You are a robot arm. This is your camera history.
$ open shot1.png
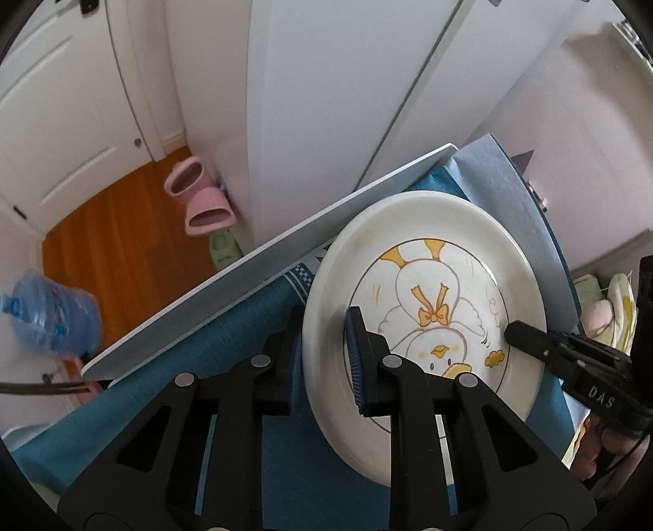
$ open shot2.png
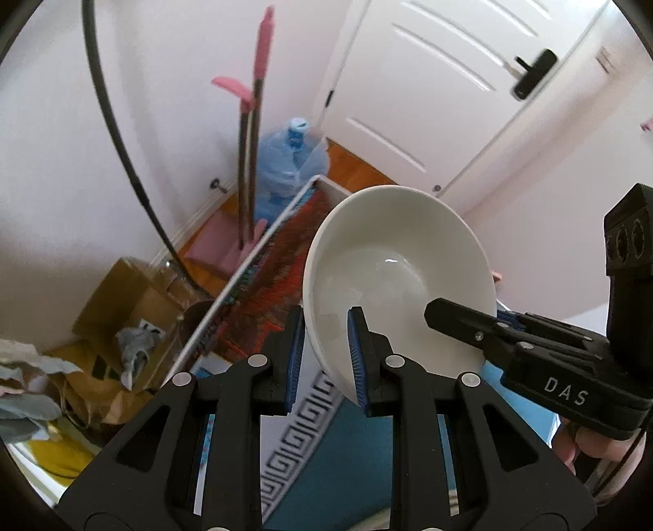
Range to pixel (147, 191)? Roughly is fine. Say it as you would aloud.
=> fifty-seven centimetres
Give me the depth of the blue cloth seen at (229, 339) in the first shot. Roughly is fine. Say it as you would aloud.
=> thirteen centimetres
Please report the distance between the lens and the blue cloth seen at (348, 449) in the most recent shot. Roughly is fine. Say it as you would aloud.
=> sixteen centimetres
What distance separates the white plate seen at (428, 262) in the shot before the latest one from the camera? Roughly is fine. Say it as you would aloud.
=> fourteen centimetres
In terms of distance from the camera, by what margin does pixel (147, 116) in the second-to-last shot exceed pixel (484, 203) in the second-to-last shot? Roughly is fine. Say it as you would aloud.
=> sixty centimetres
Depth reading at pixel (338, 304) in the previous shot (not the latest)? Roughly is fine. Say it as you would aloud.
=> eleven centimetres
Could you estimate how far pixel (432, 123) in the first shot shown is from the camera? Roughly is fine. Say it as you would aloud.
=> forty-nine centimetres
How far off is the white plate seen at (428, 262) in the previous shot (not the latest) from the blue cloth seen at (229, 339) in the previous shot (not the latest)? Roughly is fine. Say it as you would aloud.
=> twelve centimetres
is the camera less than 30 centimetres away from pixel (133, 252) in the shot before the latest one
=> nope
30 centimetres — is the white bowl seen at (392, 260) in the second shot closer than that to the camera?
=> yep
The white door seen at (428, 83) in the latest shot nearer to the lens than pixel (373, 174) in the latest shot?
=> yep
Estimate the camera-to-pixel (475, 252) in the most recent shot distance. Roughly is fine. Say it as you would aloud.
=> thirteen centimetres
